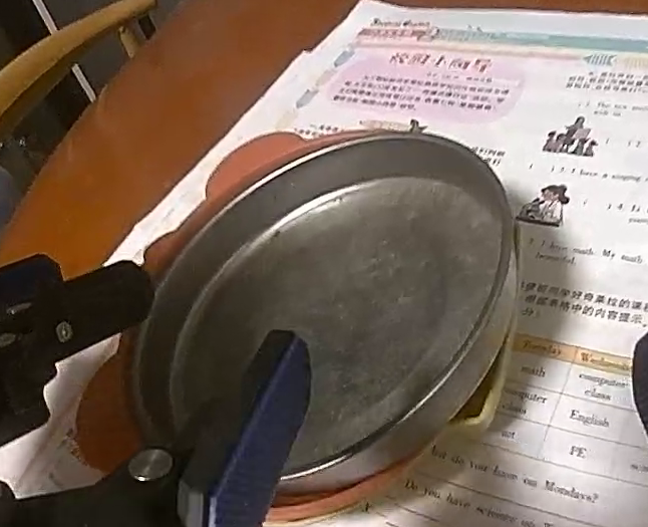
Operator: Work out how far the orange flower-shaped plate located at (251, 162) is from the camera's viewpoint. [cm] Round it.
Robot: 26 centimeters.
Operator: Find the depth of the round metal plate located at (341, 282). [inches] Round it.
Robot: 9 inches.
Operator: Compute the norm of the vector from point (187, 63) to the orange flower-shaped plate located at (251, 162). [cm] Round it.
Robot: Somewhere around 20 centimeters.
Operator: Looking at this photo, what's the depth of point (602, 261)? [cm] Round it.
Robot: Roughly 20 centimeters from the viewpoint.
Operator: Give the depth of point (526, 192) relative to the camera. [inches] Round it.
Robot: It's about 9 inches away.
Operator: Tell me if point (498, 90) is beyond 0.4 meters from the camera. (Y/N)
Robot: N
